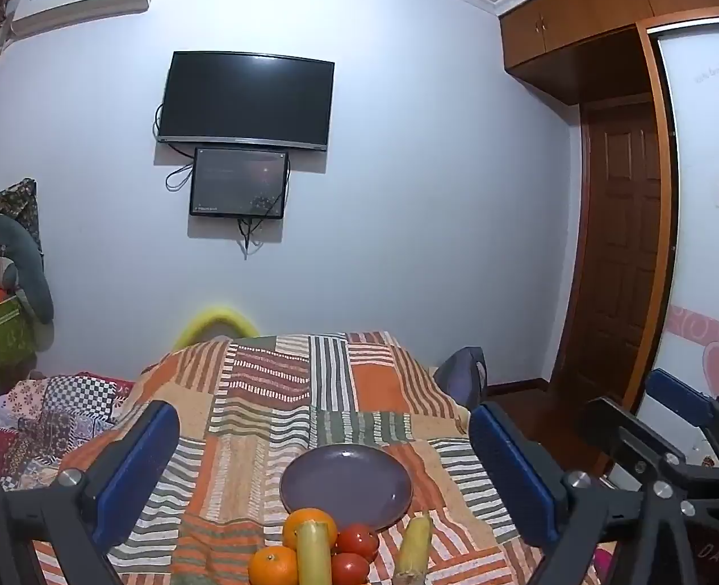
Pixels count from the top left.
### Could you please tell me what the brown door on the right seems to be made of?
It seems to be wood.

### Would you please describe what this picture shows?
A robot's grippers face a surface covered with a patchwork-patterned cloth, holding a dark plate and some fruit and vegetables, in a room with screens mounted on a pale wall.

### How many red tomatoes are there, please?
Two tomatoes.

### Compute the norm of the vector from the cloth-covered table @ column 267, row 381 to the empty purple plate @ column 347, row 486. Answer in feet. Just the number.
1.0

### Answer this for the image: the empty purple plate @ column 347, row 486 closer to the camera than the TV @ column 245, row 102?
yes

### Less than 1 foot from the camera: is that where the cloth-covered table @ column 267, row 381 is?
no

